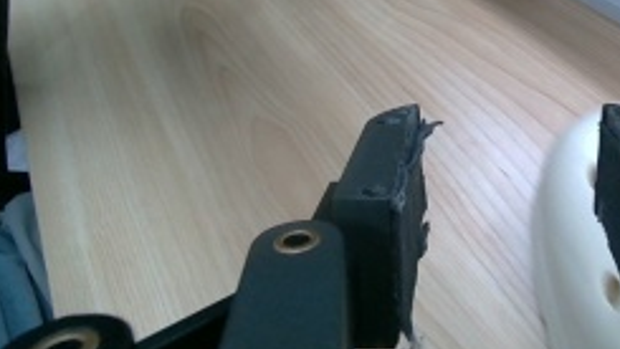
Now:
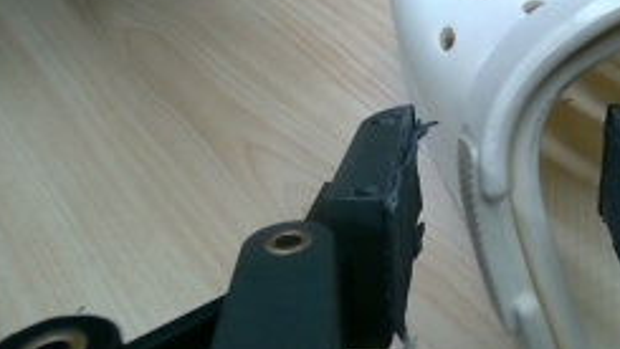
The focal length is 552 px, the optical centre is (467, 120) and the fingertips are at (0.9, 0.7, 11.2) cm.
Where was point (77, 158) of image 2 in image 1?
[192, 248]
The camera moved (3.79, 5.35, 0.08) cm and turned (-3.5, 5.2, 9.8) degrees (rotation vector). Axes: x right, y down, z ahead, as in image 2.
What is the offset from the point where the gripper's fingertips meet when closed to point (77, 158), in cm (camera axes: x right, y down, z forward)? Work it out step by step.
Same point in image 1: (192, 248)
Lens distortion: small
Corrected for the turn = (192, 248) rotated by (3.5, -5.2, -9.8) degrees = (156, 269)
Shift in y = 269 - 158 = 111 px
Pixels from centre = 269 - 120 = 149 px
Depth = (focal length × move down - pixels from centre × move ahead) / shift = (552 × 5.35 - 149 × 0.08) / 111 = (2953.2 - 11.92) / 111 = 2941.28 / 111 = 26.5 cm
Right of the camera ≈ -18.9 cm
Down from the camera ≈ 1.8 cm
From the fingertips = (right, down, depth) - fingertips = (-18.9, 1.8, 26.5) - (0.9, 0.7, 11.2) = (-19.8, 1.1, 15.3) cm
If I closed now, would that point be between the fingertips? no
